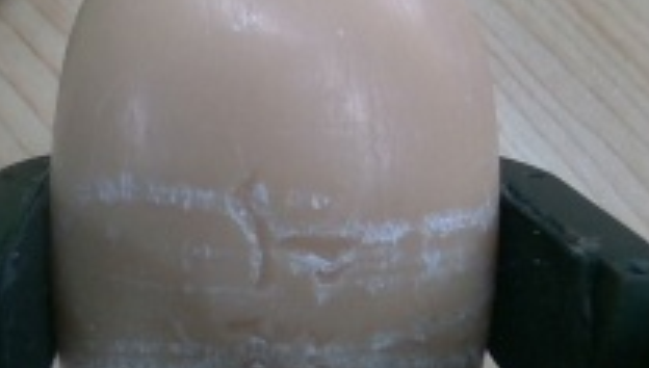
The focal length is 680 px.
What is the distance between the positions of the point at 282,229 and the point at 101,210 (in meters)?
0.020

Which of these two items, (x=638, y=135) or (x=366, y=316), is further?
(x=638, y=135)

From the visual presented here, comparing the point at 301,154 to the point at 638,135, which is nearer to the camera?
the point at 301,154

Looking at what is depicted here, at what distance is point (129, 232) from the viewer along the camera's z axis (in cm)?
7.3

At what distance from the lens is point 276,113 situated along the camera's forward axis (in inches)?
2.78

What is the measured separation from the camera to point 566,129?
0.172 meters

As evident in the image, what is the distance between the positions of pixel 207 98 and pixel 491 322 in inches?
1.91

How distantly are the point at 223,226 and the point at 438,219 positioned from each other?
0.96 inches

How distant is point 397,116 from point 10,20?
117 mm

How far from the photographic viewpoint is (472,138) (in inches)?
3.19

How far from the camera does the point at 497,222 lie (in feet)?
0.290

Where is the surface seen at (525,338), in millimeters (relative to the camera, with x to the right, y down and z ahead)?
(24, 19, 86)

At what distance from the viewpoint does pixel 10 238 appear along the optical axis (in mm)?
70

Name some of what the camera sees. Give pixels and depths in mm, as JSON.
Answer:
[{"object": "beige soap bar", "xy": [276, 216], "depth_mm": 72}]

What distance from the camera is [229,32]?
70 millimetres

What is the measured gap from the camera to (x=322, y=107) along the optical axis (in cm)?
7.2

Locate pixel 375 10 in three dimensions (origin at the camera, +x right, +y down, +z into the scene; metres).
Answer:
(0.005, -0.019, 0.074)
